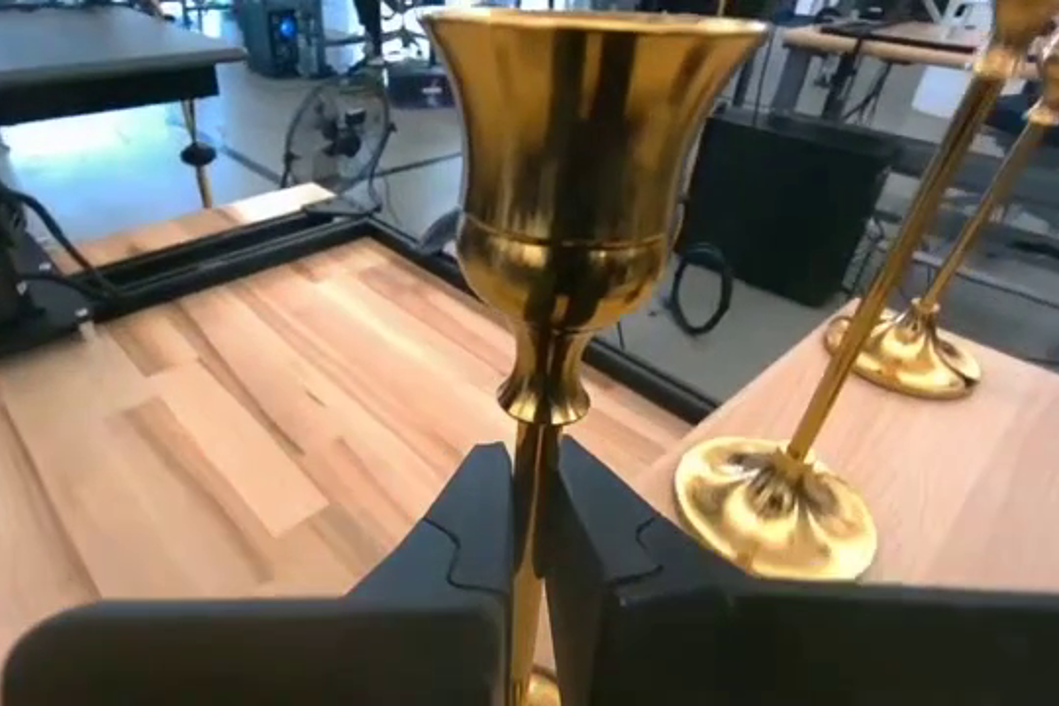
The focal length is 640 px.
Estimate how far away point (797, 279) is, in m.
2.298
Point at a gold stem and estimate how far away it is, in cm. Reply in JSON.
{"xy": [987, 85], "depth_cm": 14.0}
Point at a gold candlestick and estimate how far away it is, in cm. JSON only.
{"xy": [587, 87], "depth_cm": 7.0}
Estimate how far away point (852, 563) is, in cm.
21.0
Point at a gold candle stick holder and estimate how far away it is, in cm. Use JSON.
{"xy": [918, 363], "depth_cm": 29.3}
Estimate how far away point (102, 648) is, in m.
0.035
